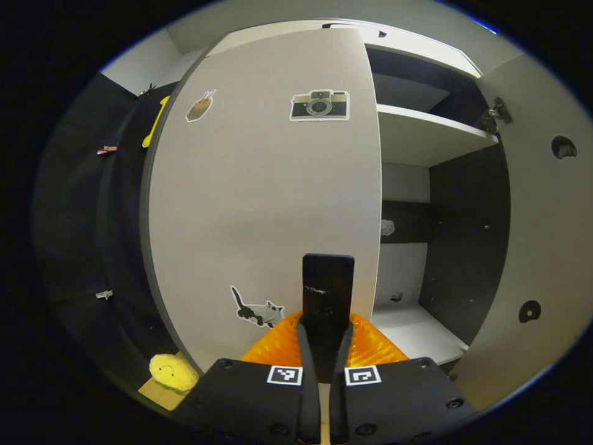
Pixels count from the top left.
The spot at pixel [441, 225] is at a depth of 15 inches.
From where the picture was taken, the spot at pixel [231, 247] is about 7 inches away.
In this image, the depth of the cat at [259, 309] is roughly 7 inches.
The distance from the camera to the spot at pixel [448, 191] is 13 inches.
